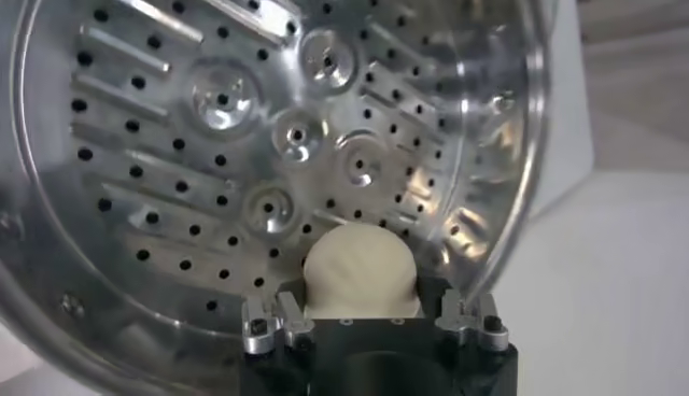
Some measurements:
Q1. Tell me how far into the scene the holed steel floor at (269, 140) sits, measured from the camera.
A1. 0.222 metres

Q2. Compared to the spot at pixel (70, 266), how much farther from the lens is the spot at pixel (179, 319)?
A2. 0.043 metres

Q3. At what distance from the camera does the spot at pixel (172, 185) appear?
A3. 0.203 metres

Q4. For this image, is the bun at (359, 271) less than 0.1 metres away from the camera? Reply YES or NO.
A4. NO

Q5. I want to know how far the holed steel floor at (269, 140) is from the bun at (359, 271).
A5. 0.099 metres

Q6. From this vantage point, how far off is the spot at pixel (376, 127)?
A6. 0.254 metres

